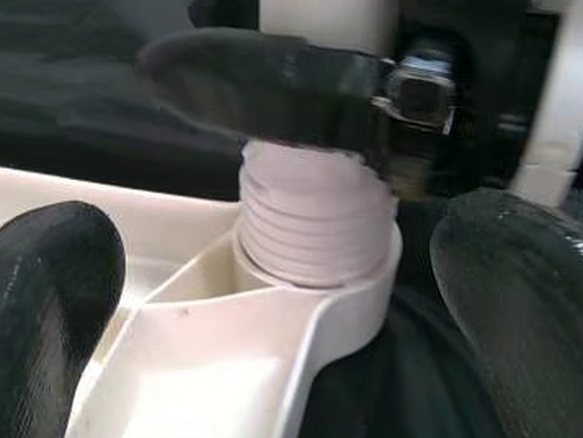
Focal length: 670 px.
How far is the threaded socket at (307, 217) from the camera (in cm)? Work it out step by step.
True span: about 5.0 cm
Endpoints: (239, 208), (396, 229)
Span in pixels = sqrt((396 - 239)^2 + (229 - 208)^2) = 158 px
Distance = focal length * true span / span in pixels = 670 * 5.0 / 158 = 21.2 cm
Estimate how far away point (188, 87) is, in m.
0.166
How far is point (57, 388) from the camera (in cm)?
7.5
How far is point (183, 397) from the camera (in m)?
0.197
